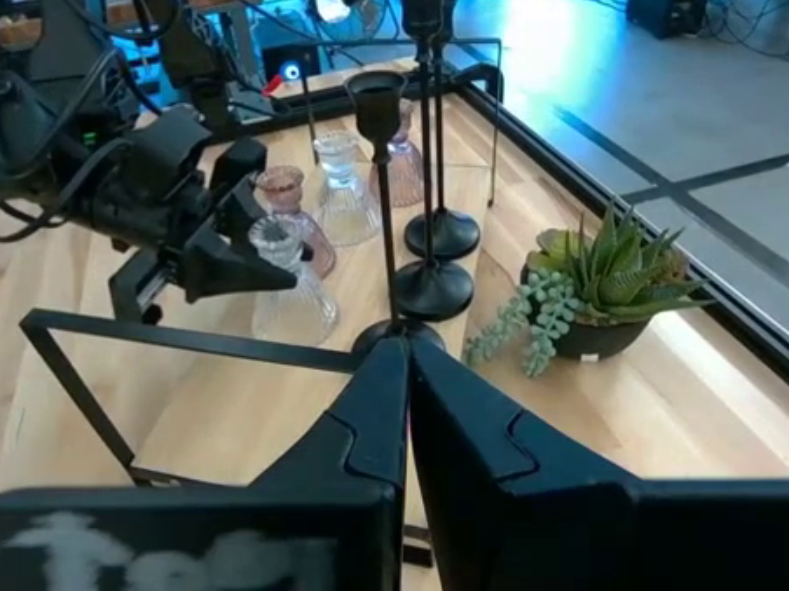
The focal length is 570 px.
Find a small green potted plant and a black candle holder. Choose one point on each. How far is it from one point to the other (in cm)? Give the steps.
Small green potted plant: pixel (603, 279), depth ≈ 39.2 cm
Black candle holder: pixel (374, 88), depth ≈ 36.8 cm
Difference across the image ≈ 20.2 cm
Depth difference = 39.2 - 36.8 = 2.4 cm
Straight-line distance = √(difference across the image² + depth difference²) = √(20.2² + 2.4²) = 20.3 cm
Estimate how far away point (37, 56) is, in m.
0.419
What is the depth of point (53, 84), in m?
0.418
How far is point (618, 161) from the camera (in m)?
2.265
